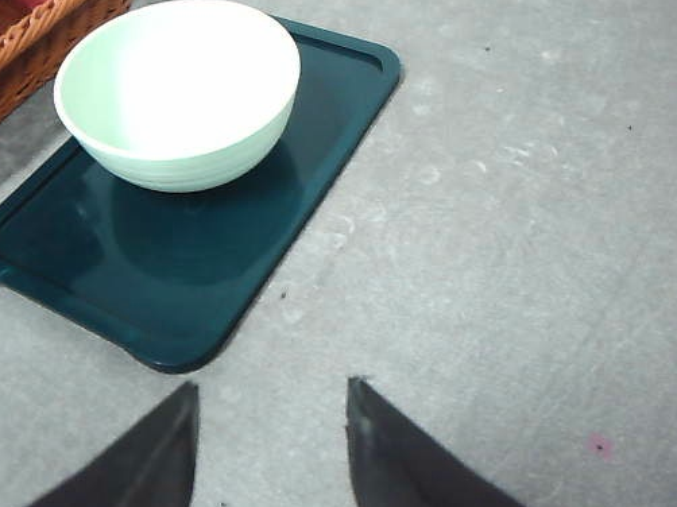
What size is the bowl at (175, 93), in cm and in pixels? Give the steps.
True span ≈ 12.7 cm
Edge pixels: (54, 95), (294, 95)
Apparent span = 294 - 54 = 240 px
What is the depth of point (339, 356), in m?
0.30
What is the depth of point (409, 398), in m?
0.28
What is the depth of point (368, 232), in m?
0.34
